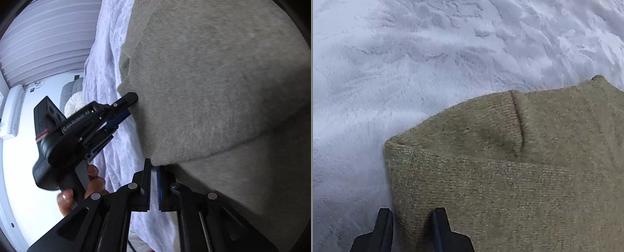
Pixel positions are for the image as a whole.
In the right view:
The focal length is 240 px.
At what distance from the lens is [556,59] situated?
0.199 metres

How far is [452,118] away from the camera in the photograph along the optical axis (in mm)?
130

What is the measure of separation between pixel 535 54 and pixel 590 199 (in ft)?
0.388

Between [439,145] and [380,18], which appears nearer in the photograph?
[439,145]

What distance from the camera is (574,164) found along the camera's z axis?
15.7 centimetres

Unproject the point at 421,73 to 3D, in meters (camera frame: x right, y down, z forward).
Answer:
(-0.028, -0.034, 0.148)

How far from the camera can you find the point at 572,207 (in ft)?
0.487

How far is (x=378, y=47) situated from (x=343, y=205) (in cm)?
10.2

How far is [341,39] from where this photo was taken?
140mm

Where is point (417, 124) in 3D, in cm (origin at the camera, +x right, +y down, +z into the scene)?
(-2.8, -0.1, 13.5)

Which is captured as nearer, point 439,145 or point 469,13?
point 439,145

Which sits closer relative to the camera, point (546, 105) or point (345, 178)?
point (345, 178)

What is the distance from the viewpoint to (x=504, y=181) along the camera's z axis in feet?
0.435

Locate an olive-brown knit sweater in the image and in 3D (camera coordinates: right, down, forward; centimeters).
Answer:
(559, 194), at (6.1, 4.2, 14.6)

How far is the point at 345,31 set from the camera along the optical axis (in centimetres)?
14.4

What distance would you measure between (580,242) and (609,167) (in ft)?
0.222

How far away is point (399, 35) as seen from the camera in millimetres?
153

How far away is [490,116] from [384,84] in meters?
0.065
